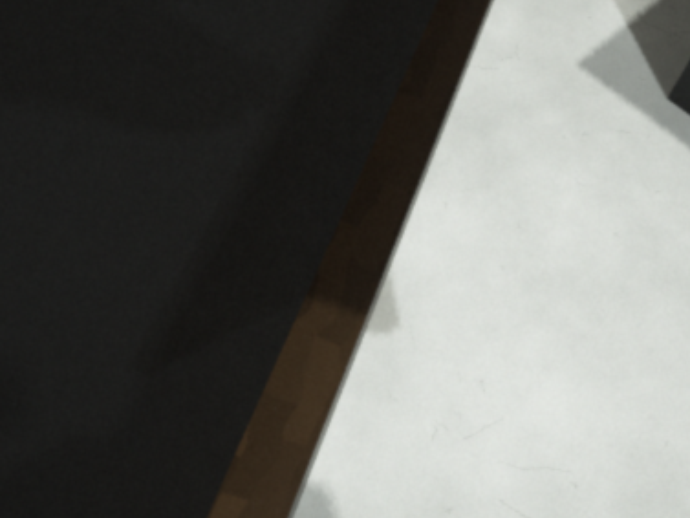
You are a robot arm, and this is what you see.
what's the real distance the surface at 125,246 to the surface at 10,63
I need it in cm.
About 18.7 cm
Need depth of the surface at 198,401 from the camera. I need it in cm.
About 76.7 cm
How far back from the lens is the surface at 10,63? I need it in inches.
About 14.7 in
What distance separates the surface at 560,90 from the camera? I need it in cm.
About 24.9 cm
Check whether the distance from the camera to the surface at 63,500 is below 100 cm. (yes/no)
Yes
